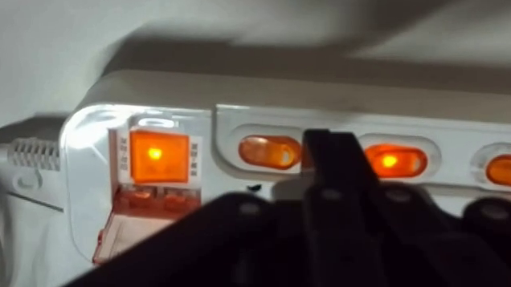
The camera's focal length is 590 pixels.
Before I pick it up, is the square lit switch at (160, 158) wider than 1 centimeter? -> Yes
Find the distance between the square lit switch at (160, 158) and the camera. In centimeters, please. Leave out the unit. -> 21.1
